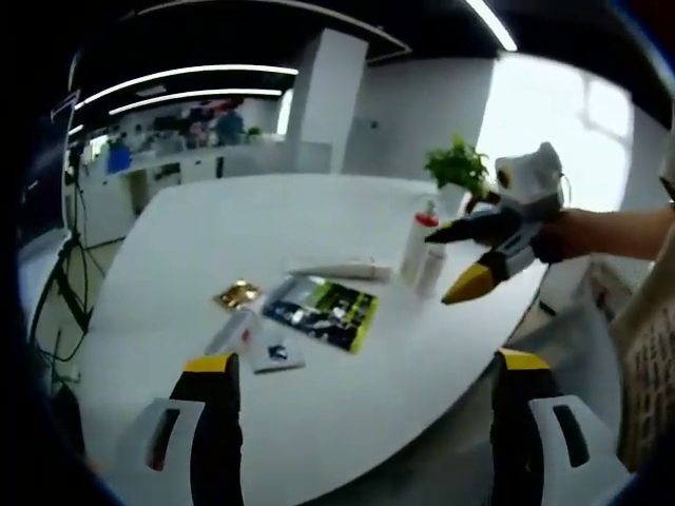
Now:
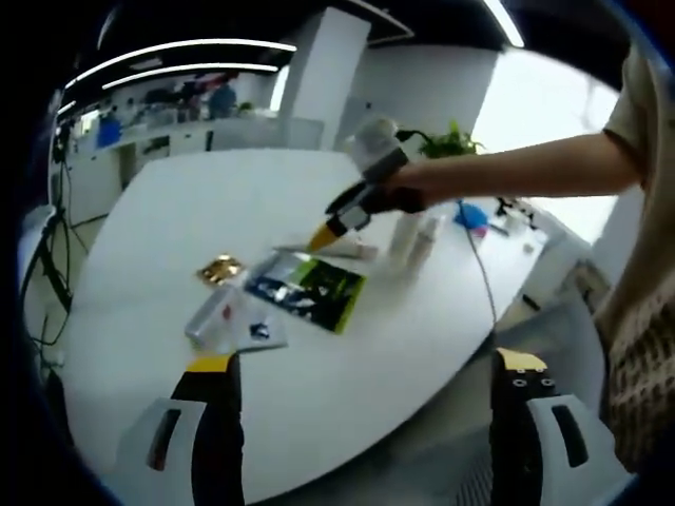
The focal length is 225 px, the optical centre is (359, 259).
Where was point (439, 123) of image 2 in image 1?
[442, 138]
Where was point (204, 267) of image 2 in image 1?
[221, 292]
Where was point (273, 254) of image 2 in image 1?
[289, 279]
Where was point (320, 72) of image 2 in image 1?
[323, 94]
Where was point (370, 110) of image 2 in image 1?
[376, 129]
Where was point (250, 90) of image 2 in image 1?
[256, 115]
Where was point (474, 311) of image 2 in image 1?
[488, 323]
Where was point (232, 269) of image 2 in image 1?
[249, 294]
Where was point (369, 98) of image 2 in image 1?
[374, 117]
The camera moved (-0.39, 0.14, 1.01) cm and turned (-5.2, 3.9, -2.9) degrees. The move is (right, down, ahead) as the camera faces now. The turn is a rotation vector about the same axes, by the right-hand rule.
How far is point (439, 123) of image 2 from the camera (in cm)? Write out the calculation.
In image 1: (442, 138)
Lens distortion: too large to triangulate
Depth ≈ 218.2 cm
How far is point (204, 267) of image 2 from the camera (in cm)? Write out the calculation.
In image 1: (221, 292)
Lens distortion: too large to triangulate
Depth ≈ 28.0 cm
